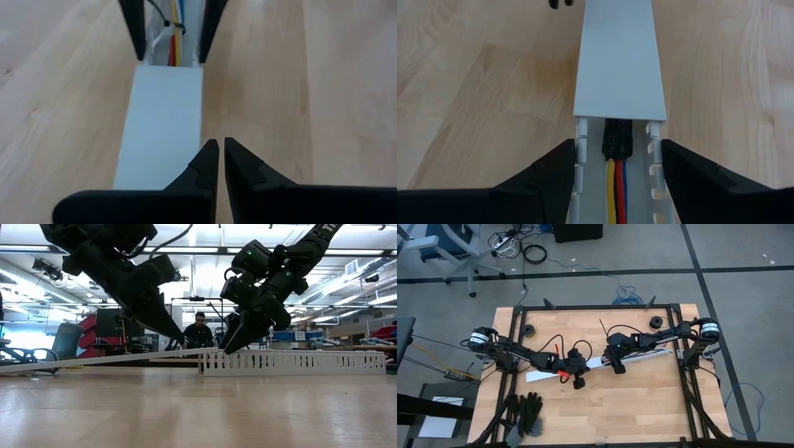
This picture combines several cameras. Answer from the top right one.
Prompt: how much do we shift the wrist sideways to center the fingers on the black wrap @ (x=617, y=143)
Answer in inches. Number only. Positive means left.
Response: -0.1

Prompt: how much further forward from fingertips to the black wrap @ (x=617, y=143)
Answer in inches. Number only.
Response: 0.6

